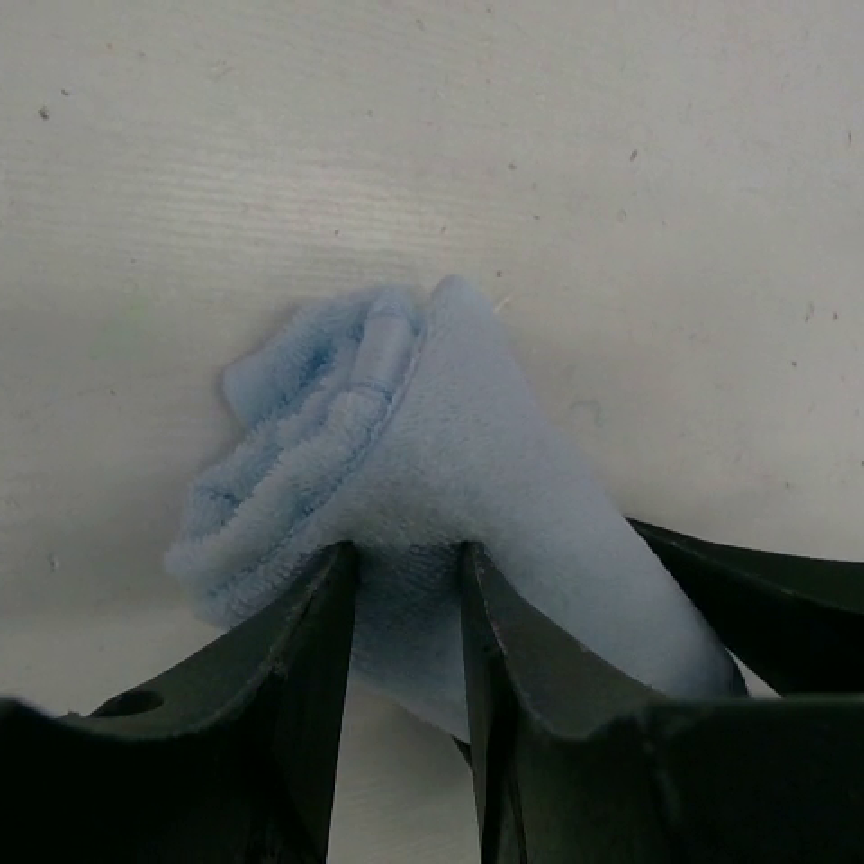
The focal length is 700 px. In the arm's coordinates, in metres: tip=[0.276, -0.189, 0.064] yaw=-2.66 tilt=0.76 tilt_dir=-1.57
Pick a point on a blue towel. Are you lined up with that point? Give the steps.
Blue towel: at (396, 440)
Spot straight below the gripper: (403, 549)
Gap right in the picture: about -0.002 m
Gap up in the picture: about 0.024 m
Picture right, in the arm's axes = (cos(yaw), sin(yaw)) = (cos(-2.66), sin(-2.66)) = (-0.886, -0.463)
Picture up, in the arm's axes = (-sin(yaw), cos(yaw)) = (0.463, -0.886)
Move = gap right * picture right + gap up * picture up = -0.002 * (-0.886, -0.463) + 0.024 * (0.463, -0.886) = (0.013, -0.020) m
Goal = tip + move = (0.276, -0.189) + (0.013, -0.020) = (0.289, -0.209) m
Distance to move = sqrt(0.013^2 + (-0.020)^2) = 0.024 m
Lined up (within 0.02 m)? 0.024 >= 0.02, so no
